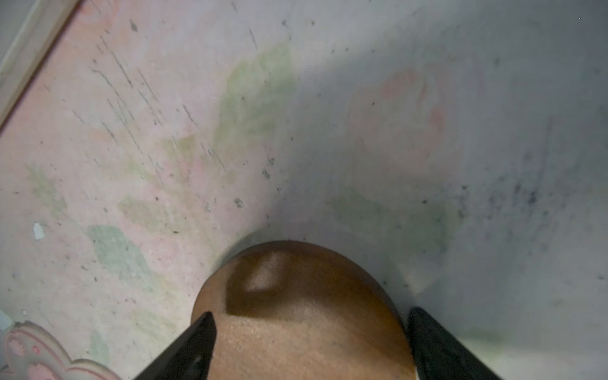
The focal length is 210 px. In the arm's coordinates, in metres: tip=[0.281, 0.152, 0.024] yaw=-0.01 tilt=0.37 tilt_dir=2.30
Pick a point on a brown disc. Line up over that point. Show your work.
Brown disc: pixel (307, 321)
Spot straight below the gripper: (306, 320)
Error right in the picture ≈ 0.001 m
Error up in the picture ≈ 0.002 m
Picture right, in the arm's axes = (cos(yaw), sin(yaw)) = (cos(-0.01), sin(-0.01)) = (1.000, -0.010)
Picture up, in the arm's axes = (-sin(yaw), cos(yaw)) = (0.010, 1.000)
Move = error right · picture right + error up · picture up = 0.001 · (1.000, -0.010) + 0.002 · (0.010, 1.000) = (0.001, 0.002) m
New position = tip + move = (0.281, 0.152) + (0.001, 0.002) = (0.282, 0.154) m
Distance to move = √(0.001² + 0.002²) = 0.002 m
Lined up already (within 0.02 m)? 0.002 < 0.02, so yes
